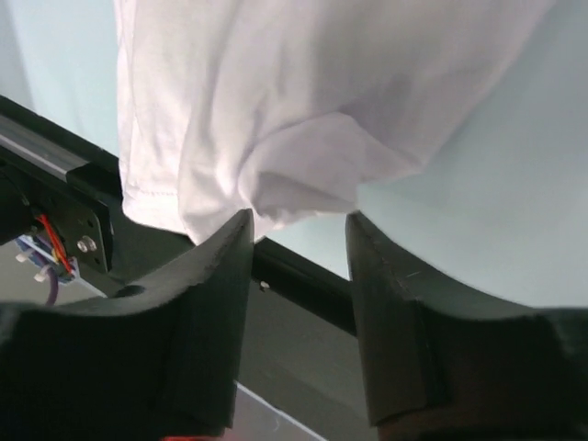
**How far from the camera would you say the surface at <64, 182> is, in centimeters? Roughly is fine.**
About 27 cm from the camera.

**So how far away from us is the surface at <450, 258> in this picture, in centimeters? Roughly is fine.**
Roughly 17 cm from the viewpoint.

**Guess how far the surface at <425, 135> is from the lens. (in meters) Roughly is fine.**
Looks like 0.15 m.

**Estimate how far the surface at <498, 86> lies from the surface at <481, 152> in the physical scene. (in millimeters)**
25 mm or so.

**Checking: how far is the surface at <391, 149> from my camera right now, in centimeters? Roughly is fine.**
Somewhere near 15 cm.

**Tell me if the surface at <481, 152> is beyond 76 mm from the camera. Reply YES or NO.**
YES

